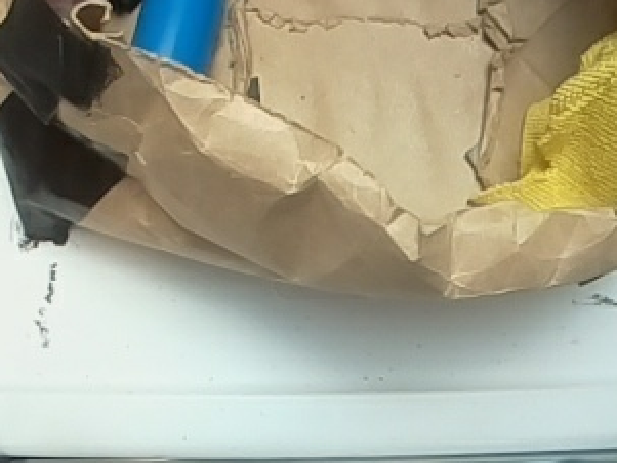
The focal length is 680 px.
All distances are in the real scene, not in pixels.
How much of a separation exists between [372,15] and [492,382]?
0.551 ft

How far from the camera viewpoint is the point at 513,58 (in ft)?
1.018

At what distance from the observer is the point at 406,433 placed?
0.279 metres

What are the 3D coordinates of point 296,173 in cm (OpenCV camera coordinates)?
(-0.3, -1.6, 18.3)

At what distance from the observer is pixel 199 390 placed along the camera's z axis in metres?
0.275

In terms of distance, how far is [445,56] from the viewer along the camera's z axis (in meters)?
0.310

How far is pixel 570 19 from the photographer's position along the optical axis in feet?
1.018

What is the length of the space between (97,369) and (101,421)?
0.070 feet

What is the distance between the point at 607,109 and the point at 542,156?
0.052 m

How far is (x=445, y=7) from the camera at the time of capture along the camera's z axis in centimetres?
31.3

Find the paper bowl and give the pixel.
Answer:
(296, 185)

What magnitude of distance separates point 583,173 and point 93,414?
0.694 feet

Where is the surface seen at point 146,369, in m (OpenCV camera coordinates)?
(-0.067, 0.057, 0.274)

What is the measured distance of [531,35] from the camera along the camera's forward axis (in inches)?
12.24

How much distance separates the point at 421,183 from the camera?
301mm
